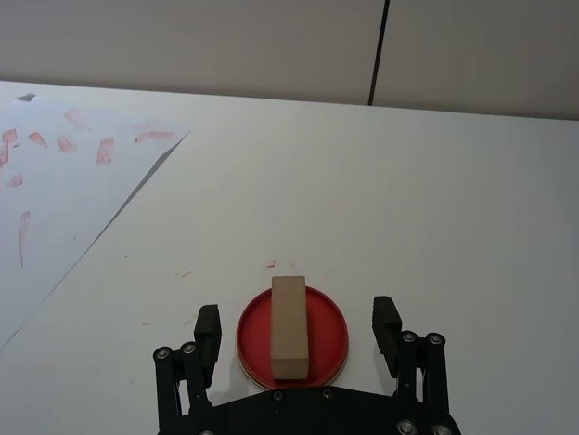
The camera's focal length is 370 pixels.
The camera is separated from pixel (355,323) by 21.9 centimeters.
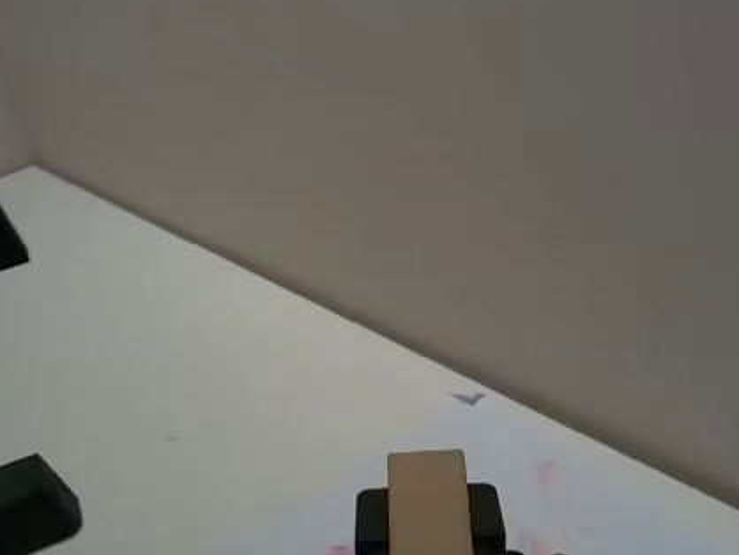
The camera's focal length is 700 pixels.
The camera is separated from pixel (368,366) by 41.6 centimeters.
